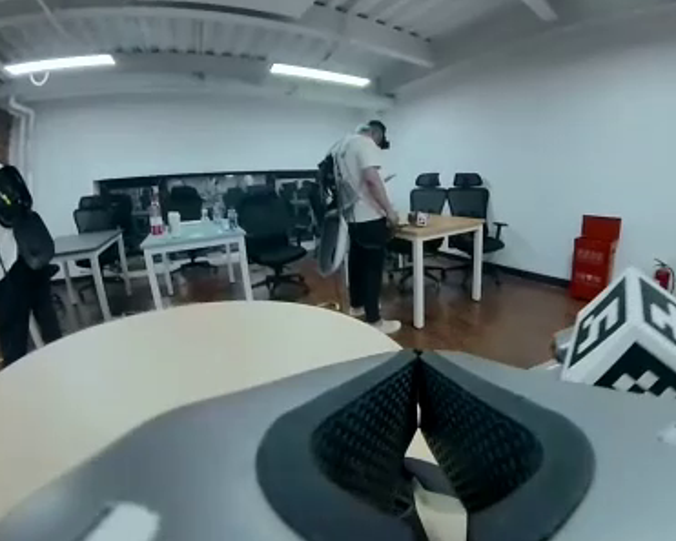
the surface at (252, 82) observed depth: 3.2 metres
estimated depth of the surface at (576, 181): 1.8 metres
the surface at (460, 19) camera range: 2.1 metres
the surface at (294, 71) ↔ the surface at (252, 82) distance: 0.9 metres
